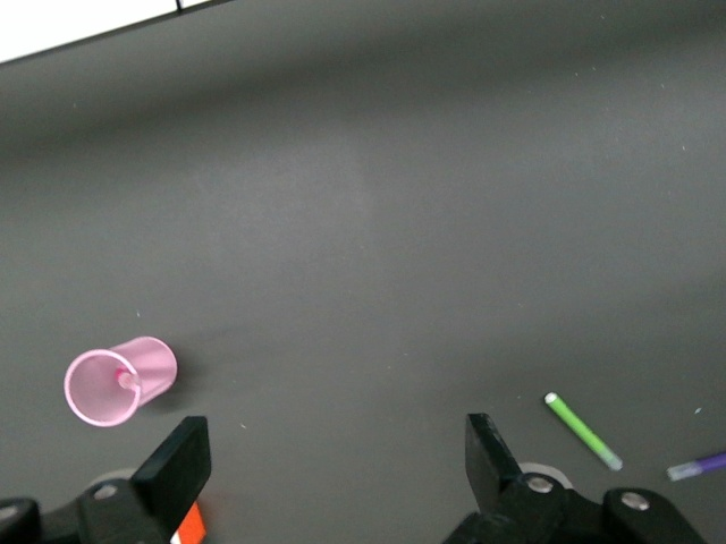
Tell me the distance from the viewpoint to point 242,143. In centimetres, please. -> 57.3 cm
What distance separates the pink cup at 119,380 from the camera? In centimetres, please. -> 56.9 cm
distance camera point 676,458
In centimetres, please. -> 57.4 cm
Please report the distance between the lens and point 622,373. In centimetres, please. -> 57.0 cm
